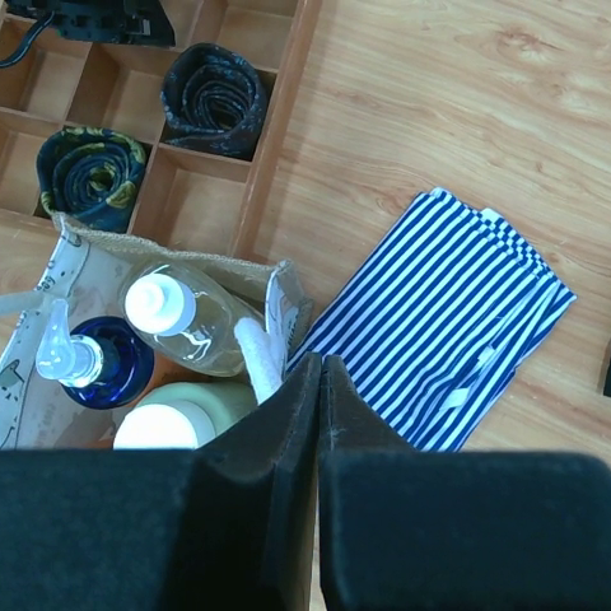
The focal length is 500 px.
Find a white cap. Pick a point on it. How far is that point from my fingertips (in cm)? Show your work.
Where the fingertips would meet: at (322, 367), depth ≈ 14.9 cm
White cap: at (159, 304), depth ≈ 23.8 cm
Ahead = object depth - fingertip depth = 23.8 - 14.9 = 8.9 cm
Right of the fingertips ≈ -8.2 cm
Down from the fingertips ≈ -1.8 cm
Total distance = sqrt(ahead^2 + right^2 + down^2) = sqrt(8.9^2 + (-8.2)^2 + (-1.8)^2) = 12.2 cm
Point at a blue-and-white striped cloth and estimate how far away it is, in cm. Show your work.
Position in the image: (453, 299)
Edges: (363, 266), (510, 379)
Size in pixels = sqrt((510 - 363)^2 + (379 - 266)^2) = 185 px
Real size ≈ 15.2 cm
Depth = focal length * real size / size in pixels = 500 * 15.2 / 185 = 41.1 cm
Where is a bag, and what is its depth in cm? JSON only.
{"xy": [29, 413], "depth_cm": 29.8}
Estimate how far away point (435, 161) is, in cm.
44.2
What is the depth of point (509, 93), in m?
0.448
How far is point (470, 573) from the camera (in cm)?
2.9
